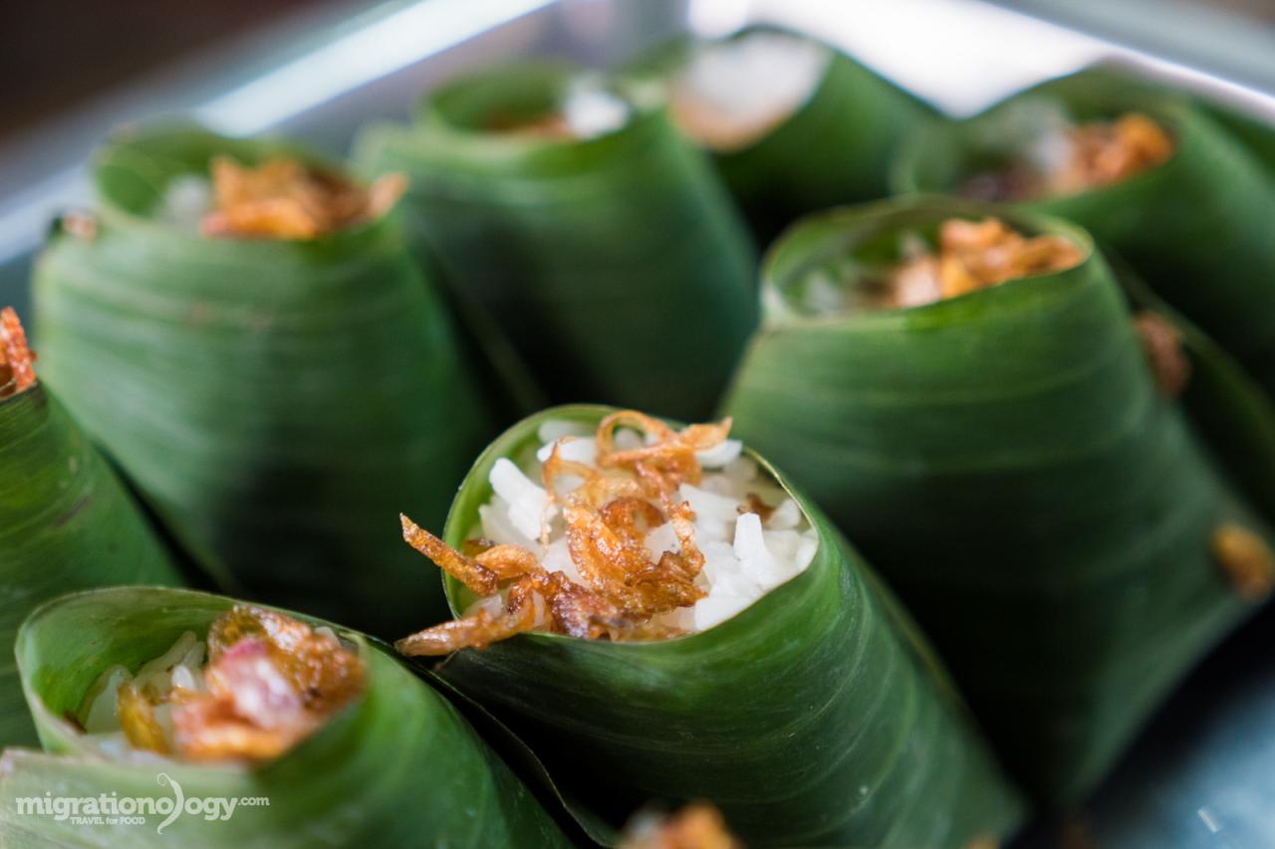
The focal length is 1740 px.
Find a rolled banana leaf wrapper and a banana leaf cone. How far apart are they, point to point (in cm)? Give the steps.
Rolled banana leaf wrapper: at (260, 363), depth ≈ 26.7 cm
Banana leaf cone: at (747, 707), depth ≈ 19.9 cm
Gap across the image ≈ 8.2 cm
Depth gap = 26.7 - 19.9 = 6.8 cm
Straight-line distance = sqrt(gap across the image^2 + depth gap^2) = sqrt(8.2^2 + 6.8^2) = 10.7 cm
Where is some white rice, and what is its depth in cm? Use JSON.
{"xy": [715, 523], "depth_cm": 20.3}
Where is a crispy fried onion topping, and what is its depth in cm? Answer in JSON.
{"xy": [591, 545], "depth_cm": 19.6}
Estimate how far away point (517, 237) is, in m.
0.305
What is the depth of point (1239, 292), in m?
0.303
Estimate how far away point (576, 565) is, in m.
0.198
